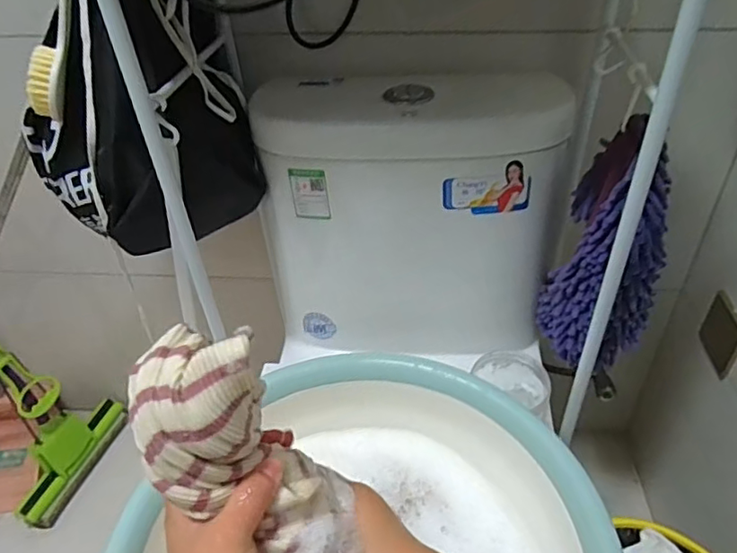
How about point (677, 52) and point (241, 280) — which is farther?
point (241, 280)

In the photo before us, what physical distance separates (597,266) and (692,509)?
504 mm

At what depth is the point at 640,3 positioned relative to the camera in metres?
0.585

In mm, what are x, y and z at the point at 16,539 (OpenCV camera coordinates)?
(-662, 495, 1073)

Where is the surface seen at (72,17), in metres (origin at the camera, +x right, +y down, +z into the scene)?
(-0.280, -0.245, 0.540)

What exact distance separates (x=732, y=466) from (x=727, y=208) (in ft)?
1.163

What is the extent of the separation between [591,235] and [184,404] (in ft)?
1.617

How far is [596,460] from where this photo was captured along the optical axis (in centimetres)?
114.3

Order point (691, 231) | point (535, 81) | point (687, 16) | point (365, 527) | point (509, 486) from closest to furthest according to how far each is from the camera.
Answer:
1. point (365, 527)
2. point (687, 16)
3. point (509, 486)
4. point (535, 81)
5. point (691, 231)

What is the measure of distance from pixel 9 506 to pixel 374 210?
3.023 feet

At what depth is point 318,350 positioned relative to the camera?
85.3 cm

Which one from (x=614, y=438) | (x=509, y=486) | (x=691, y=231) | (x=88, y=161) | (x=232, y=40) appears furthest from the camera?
(x=614, y=438)

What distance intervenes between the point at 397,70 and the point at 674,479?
793 millimetres

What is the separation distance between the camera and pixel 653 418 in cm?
102.2

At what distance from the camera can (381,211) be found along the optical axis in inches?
30.69

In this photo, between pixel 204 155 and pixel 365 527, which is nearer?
pixel 365 527

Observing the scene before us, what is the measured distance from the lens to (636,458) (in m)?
1.102

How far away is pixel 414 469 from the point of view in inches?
22.28

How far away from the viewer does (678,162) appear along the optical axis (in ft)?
2.876

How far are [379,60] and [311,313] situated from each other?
35.0 centimetres

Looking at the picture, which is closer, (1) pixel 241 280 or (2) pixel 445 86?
(2) pixel 445 86

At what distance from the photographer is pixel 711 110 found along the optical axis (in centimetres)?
79.4

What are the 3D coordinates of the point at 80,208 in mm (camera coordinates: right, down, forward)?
(-324, -76, 643)
